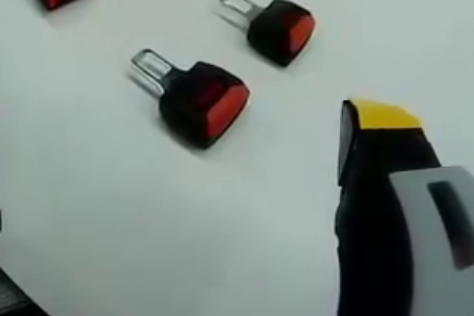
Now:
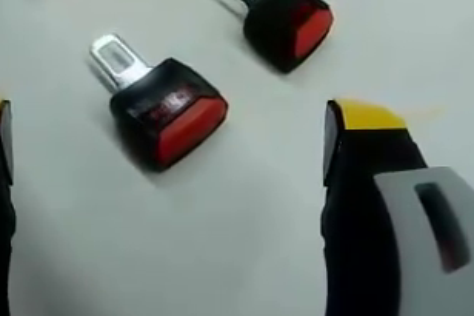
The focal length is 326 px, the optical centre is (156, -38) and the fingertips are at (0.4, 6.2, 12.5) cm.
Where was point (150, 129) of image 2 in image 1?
[197, 115]
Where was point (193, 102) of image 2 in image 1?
[226, 90]
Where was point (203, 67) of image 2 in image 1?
[220, 67]
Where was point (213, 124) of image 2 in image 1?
[240, 105]
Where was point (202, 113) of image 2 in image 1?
[233, 97]
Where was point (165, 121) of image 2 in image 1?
[209, 105]
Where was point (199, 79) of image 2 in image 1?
[226, 73]
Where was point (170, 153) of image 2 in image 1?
[215, 131]
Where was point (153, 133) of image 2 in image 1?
[200, 117]
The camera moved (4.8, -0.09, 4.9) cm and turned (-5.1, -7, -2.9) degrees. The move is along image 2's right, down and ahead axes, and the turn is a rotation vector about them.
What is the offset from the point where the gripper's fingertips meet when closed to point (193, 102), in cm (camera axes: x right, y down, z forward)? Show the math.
Match in image 1: (226, 90)
Lens distortion: large, but it has little effect on this depth
Corrected for the turn = (226, 90) rotated by (5.1, 7, 2.9) degrees = (260, 65)
Shift in x = 260 - 193 = 67 px
Pixels from centre = 260 - 156 = 104 px
Depth = (focal length * move right - pixels from centre * move ahead) / shift = (326 * 4.8 - 104 * 4.9) / 67 = (1564.8 - 509.6) / 67 = 1055.2 / 67 = 15.7 cm
Right of the camera: about 1.9 cm
Down from the camera: about 7.2 cm
From the fingertips = (right, down, depth) - fingertips = (1.9, 7.2, 15.7) - (0.4, 6.2, 12.5) = (1.5, 1.0, 3.2) cm
Would closing now pinch that exact spot? no
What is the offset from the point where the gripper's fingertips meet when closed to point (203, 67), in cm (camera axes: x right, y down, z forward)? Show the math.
Match in image 1: (220, 67)
Lens distortion: small
Corrected for the turn = (220, 67) rotated by (5.1, 7, 2.9) degrees = (256, 43)
Shift in x = 256 - 203 = 53 px
Pixels from centre = 256 - 156 = 100 px
Depth = (focal length * move right - pixels from centre * move ahead) / shift = (326 * 4.8 - 100 * 4.9) / 53 = (1564.8 - 490) / 53 = 1074.8 / 53 = 20.3 cm
Right of the camera: about 3.0 cm
Down from the camera: about 6.7 cm
From the fingertips = (right, down, depth) - fingertips = (3.0, 6.7, 20.3) - (0.4, 6.2, 12.5) = (2.6, 0.5, 7.8) cm
Would closing now pinch that exact spot? no
